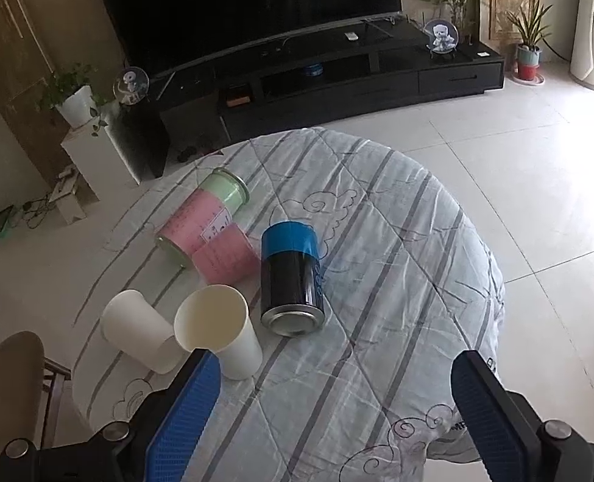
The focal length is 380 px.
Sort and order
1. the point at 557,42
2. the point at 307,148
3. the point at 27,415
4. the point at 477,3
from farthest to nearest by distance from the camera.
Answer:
the point at 557,42
the point at 477,3
the point at 27,415
the point at 307,148

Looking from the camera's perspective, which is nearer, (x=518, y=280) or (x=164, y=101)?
(x=518, y=280)

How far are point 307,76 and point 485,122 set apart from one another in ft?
3.089

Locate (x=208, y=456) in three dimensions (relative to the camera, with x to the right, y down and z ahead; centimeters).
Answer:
(-9.3, 21.0, 32.0)

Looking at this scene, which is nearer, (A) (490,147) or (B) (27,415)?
(B) (27,415)

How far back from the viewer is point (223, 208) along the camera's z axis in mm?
486

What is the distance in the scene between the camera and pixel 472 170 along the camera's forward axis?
147.2cm

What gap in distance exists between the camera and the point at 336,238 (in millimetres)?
460

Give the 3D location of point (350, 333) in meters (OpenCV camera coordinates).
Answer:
(0.054, 0.095, 0.376)

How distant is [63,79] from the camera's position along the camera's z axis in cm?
152.9

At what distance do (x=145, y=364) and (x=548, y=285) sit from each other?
121.7cm

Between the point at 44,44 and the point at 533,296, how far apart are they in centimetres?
261.4

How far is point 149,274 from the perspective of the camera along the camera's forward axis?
0.498 meters

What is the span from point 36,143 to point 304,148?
215.6 centimetres

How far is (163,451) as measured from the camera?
0.073m

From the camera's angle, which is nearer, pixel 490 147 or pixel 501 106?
pixel 490 147

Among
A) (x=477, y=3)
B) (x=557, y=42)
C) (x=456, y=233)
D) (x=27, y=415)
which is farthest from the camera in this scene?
(x=557, y=42)

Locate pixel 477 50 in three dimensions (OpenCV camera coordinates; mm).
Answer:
(981, -1092, 1745)

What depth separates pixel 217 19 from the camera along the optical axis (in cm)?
159.8

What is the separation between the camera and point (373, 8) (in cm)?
164.4

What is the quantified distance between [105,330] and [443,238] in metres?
0.408

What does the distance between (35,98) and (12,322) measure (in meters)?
1.253

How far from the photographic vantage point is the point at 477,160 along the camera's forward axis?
4.933 ft
